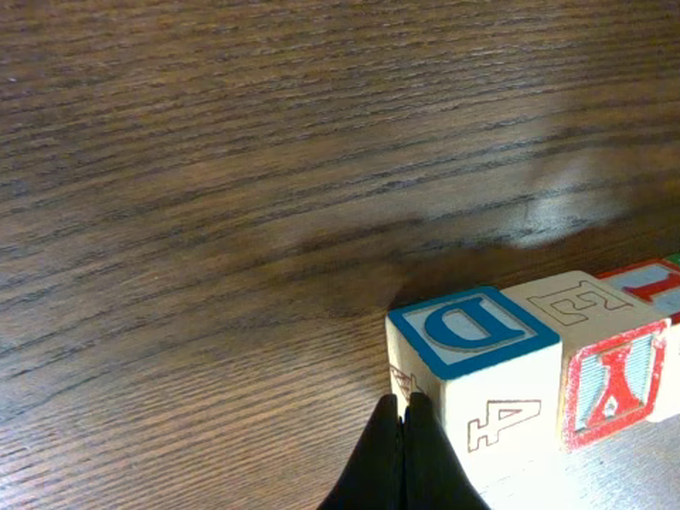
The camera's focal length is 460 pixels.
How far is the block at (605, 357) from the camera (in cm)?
11.3
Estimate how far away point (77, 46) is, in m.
0.072
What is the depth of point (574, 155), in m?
0.117
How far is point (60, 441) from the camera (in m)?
0.091
